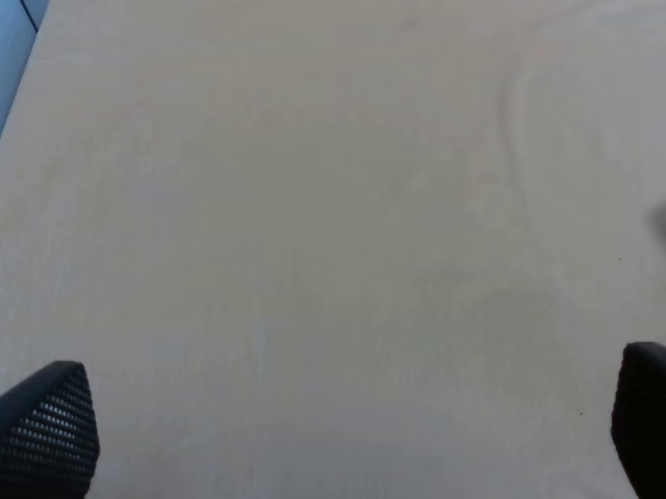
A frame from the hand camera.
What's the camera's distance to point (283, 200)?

approximately 45.2 cm

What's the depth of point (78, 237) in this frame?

approximately 44.0 cm

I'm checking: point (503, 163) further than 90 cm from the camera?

no

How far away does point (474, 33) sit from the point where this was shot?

approximately 54.8 cm

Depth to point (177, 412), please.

approximately 36.8 cm

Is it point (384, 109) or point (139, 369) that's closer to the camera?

point (139, 369)

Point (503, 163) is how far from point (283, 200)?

approximately 16.2 cm

